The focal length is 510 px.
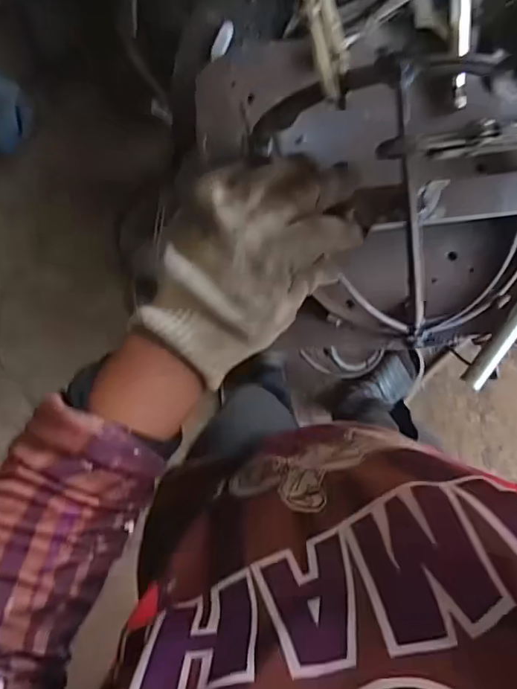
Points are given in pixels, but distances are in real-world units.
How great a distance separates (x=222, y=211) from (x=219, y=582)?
210mm

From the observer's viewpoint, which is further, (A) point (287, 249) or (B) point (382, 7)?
(B) point (382, 7)

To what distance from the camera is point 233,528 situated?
307mm

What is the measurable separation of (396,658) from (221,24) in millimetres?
516

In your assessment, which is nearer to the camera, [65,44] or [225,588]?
[225,588]

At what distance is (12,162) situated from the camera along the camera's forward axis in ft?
4.321

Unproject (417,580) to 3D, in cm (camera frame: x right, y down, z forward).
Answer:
(7.3, 10.6, 23.1)

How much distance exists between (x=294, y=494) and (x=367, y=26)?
0.390 m

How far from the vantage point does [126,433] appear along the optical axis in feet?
0.958

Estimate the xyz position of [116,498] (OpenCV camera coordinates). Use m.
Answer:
(-0.076, 0.083, 0.297)

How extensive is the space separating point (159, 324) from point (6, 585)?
0.149m

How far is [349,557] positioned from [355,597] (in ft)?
0.069

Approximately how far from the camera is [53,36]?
1.455 meters

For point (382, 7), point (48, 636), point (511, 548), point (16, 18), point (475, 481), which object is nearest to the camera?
point (511, 548)

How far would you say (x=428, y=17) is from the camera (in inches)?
15.68

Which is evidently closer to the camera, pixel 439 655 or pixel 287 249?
pixel 439 655

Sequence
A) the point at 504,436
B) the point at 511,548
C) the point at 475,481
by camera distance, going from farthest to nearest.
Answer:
the point at 504,436, the point at 475,481, the point at 511,548

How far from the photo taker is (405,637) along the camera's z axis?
0.213 m

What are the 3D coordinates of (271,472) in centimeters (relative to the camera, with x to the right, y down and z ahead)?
(1.0, 8.1, 33.3)

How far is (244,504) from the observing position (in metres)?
0.317

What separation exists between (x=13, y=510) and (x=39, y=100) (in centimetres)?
153.6

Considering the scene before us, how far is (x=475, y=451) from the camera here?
1200 millimetres

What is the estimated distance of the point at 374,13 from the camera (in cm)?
41.4
